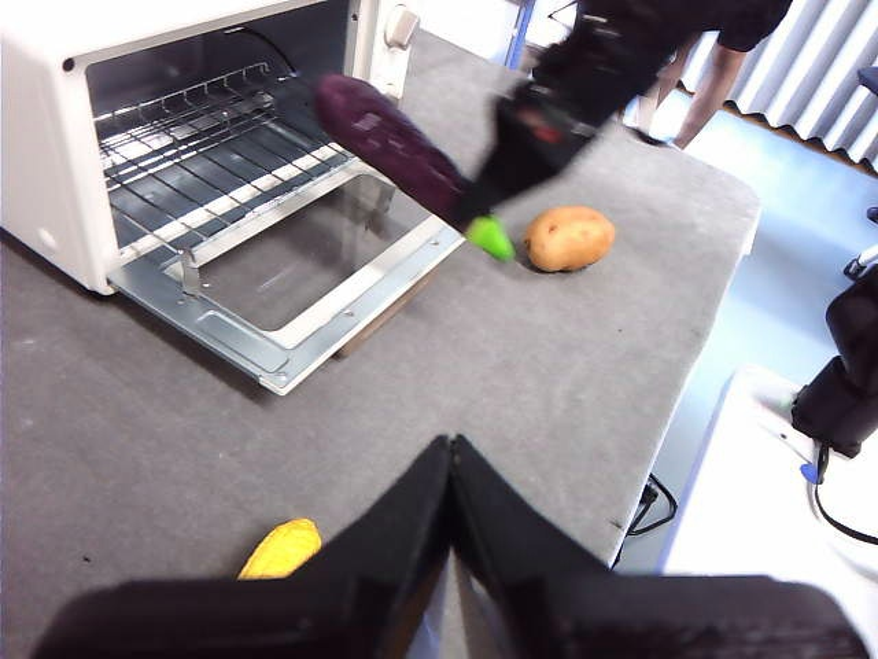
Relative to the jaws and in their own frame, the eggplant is 2 inches left, 2 inches up and 12 inches forward.
